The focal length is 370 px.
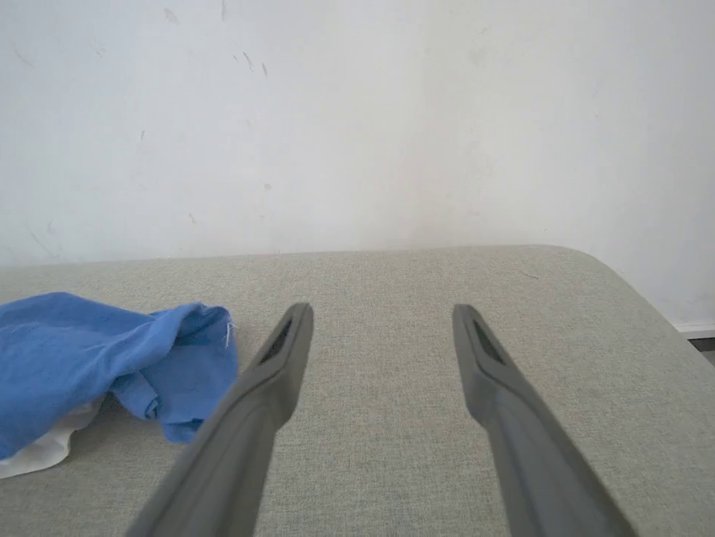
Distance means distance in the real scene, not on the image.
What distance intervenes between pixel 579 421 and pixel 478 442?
0.076 meters

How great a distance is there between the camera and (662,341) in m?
0.312

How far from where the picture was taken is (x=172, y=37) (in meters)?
0.433

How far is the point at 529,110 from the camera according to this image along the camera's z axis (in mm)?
467

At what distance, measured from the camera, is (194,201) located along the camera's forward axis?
55.6cm

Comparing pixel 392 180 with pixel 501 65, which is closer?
pixel 501 65

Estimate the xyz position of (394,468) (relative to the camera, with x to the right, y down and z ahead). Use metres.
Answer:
(0.022, 0.120, 0.219)

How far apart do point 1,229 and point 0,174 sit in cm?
10.3

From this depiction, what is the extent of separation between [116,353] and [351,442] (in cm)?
15.0

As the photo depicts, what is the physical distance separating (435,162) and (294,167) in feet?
0.651

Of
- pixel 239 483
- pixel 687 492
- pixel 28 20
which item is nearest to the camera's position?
pixel 239 483

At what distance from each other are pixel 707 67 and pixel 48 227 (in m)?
0.962

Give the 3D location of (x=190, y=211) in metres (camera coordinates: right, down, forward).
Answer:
(-0.251, -0.085, 0.567)

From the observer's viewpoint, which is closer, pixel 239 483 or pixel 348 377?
pixel 239 483

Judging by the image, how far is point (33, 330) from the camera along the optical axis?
23.0 centimetres

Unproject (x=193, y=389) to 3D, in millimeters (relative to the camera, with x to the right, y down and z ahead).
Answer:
(-107, 79, 246)

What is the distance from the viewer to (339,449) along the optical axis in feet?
0.755

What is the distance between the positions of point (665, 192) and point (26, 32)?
0.883m

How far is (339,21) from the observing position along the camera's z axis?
41.9cm

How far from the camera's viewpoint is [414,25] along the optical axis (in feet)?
1.372

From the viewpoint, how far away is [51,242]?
0.604 meters

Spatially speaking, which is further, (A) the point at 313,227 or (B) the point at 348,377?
(A) the point at 313,227

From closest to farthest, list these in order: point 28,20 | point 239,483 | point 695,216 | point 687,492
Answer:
point 239,483, point 687,492, point 28,20, point 695,216
